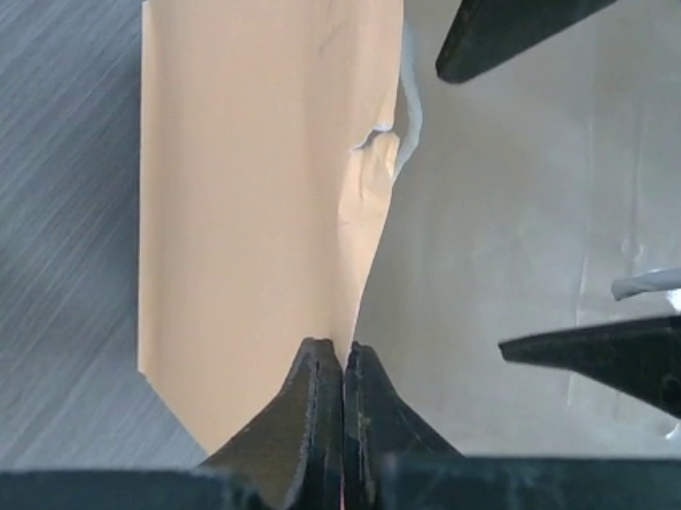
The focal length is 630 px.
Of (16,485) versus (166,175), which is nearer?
(16,485)

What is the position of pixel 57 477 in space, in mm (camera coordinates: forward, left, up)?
(33, 15, -11)

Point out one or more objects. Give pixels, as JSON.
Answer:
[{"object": "tan outer wall", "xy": [264, 129]}]

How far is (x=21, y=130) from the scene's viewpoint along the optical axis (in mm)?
377

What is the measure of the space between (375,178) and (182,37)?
0.174 m

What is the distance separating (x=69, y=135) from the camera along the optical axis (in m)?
0.385

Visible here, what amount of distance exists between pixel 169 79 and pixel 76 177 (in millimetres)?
130

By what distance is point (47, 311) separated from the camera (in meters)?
0.381

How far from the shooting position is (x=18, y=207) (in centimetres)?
37.6

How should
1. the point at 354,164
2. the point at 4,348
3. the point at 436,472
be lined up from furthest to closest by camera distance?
the point at 4,348
the point at 354,164
the point at 436,472

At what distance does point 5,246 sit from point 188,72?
0.615ft

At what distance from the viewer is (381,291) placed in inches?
15.58

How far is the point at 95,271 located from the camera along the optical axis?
39.0 centimetres

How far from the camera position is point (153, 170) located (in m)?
0.326

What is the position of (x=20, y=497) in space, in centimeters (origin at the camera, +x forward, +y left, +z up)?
(3.3, 1.6, -1.2)

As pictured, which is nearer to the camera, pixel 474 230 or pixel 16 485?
pixel 16 485

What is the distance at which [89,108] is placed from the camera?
0.389 m

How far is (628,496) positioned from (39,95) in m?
0.414
